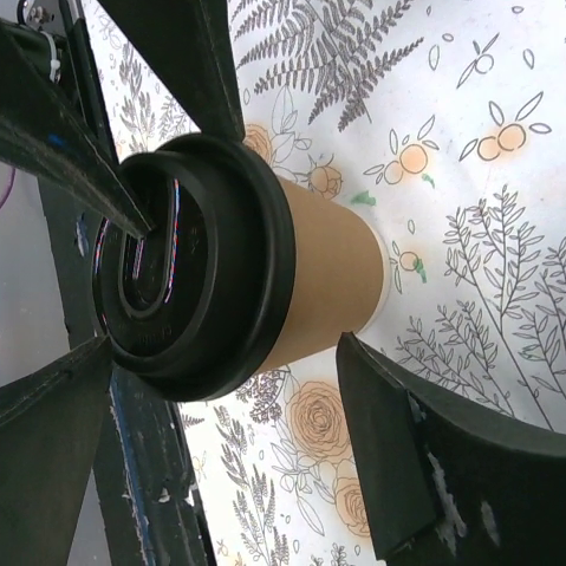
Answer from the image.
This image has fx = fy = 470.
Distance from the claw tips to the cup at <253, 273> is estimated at 3.1 cm.
